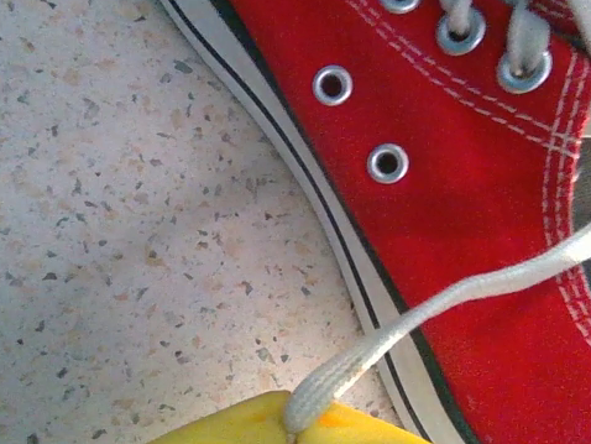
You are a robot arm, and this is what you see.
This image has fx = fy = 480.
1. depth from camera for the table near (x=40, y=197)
4.3 inches
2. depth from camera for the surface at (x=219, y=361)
4.7 inches
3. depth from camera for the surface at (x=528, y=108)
3.9 inches
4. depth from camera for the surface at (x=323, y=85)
4.3 inches
